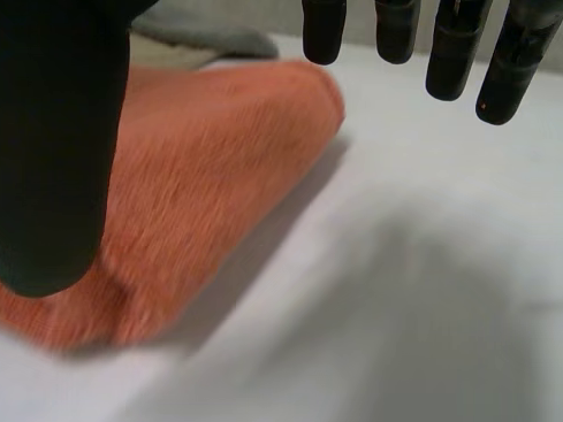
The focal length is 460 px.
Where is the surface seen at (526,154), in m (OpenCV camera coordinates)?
(0.178, -0.041, 0.320)

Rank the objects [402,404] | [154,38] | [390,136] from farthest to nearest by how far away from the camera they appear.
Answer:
1. [154,38]
2. [390,136]
3. [402,404]

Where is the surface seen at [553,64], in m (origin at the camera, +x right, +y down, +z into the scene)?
(0.355, -0.191, 0.575)

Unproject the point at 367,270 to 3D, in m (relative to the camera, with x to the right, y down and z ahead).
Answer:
(0.039, 0.027, 0.203)

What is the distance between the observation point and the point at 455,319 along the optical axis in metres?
0.177

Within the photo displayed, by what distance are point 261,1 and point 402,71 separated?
1.201 ft

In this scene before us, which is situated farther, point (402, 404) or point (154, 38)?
point (154, 38)

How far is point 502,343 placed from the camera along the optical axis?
0.537 feet

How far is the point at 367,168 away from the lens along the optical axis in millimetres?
296

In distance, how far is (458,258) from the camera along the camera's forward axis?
21.0cm

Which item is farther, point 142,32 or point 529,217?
point 142,32

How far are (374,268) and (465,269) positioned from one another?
42 mm

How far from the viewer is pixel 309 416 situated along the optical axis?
14.4 cm

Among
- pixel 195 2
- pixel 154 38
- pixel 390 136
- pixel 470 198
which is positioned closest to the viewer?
pixel 470 198

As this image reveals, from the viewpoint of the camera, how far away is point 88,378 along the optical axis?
0.164m

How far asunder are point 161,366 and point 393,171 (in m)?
0.188

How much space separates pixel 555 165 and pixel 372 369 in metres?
0.234

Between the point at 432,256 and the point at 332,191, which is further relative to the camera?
the point at 332,191

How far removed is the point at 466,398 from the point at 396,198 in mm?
137

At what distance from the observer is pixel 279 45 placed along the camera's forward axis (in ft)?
2.293

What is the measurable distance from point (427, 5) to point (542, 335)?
588mm

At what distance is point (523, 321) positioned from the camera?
0.568ft

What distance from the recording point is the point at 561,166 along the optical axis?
30.3cm
